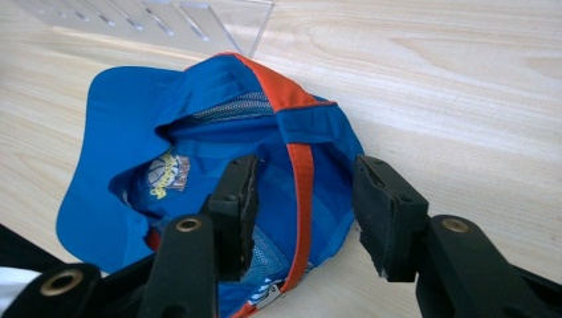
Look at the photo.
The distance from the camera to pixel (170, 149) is 0.247 m.
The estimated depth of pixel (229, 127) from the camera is 0.224 m.
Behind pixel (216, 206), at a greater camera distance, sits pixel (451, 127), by 0.115 m.
